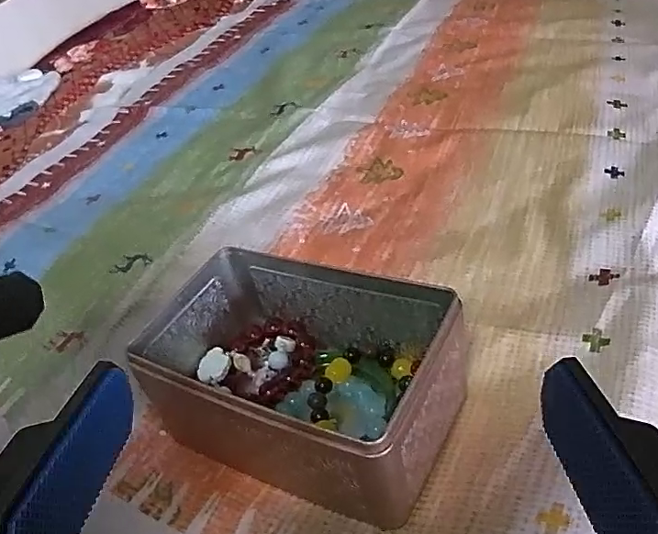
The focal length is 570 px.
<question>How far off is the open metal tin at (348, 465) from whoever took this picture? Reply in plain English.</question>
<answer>20.8cm from the camera.</answer>
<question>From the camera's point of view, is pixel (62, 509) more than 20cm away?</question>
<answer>Nope</answer>
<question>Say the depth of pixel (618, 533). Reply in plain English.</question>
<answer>Around 7.7cm.</answer>
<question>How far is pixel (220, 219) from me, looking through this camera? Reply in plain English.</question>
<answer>Roughly 44.9cm.</answer>
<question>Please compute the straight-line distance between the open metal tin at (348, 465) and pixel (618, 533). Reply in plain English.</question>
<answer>14.1cm</answer>
